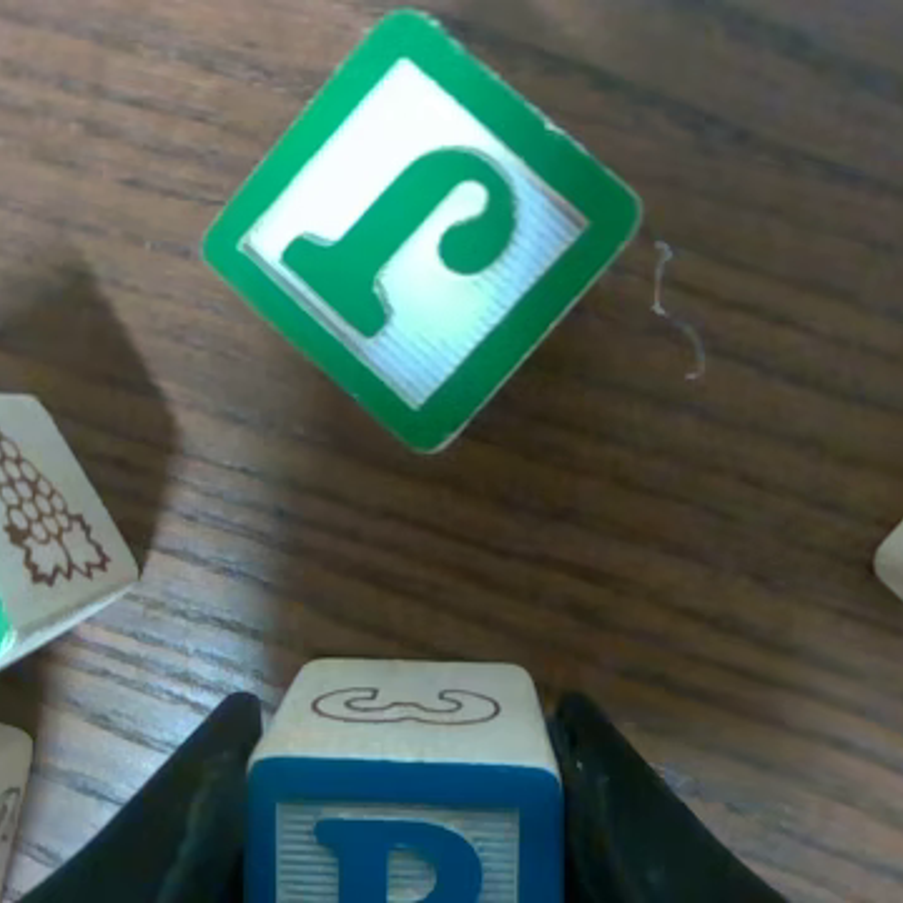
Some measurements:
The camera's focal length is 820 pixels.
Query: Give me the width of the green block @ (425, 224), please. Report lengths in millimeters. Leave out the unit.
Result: 29
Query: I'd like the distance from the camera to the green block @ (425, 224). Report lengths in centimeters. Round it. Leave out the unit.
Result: 7
